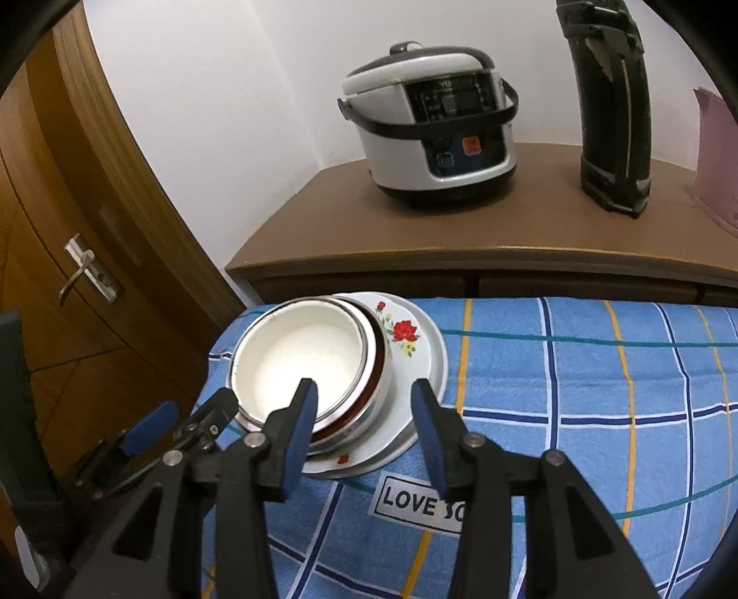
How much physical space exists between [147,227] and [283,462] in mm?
382

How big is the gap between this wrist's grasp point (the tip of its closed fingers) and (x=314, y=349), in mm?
99

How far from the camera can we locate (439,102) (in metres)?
0.220

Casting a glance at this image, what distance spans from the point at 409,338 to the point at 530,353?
111 mm

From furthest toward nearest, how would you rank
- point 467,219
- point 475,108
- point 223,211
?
point 223,211
point 467,219
point 475,108

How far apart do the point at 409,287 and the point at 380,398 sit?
19.1 cm

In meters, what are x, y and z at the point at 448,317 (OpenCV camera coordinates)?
(0.087, 0.002, 0.271)

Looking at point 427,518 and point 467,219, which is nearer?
point 427,518

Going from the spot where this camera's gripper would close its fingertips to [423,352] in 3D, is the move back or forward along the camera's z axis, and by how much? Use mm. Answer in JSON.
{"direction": "forward", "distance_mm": 84}

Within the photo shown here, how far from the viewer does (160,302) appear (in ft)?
1.471

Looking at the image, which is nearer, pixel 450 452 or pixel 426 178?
pixel 450 452

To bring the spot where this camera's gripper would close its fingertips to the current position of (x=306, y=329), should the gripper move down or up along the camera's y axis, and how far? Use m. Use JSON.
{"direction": "up", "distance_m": 0.025}

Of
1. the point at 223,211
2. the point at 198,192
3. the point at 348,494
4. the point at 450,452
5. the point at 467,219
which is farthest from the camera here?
the point at 223,211

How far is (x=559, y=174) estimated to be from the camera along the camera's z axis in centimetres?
31.9

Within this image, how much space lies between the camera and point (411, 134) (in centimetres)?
24.9

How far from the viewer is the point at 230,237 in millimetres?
435

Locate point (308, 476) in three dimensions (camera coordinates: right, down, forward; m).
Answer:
(-0.044, 0.135, 0.207)

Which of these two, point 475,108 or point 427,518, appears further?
point 475,108

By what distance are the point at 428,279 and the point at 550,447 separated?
0.725 feet

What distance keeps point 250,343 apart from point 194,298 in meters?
0.235

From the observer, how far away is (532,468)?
6.5 centimetres

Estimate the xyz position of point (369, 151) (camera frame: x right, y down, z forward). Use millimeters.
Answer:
(11, -210, 320)

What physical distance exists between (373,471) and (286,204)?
0.524m

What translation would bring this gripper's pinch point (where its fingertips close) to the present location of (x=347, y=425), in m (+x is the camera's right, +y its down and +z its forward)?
(-0.009, 0.027, 0.025)

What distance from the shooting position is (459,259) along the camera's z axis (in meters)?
0.278

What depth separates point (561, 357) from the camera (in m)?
0.199

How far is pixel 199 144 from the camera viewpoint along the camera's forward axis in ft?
1.115
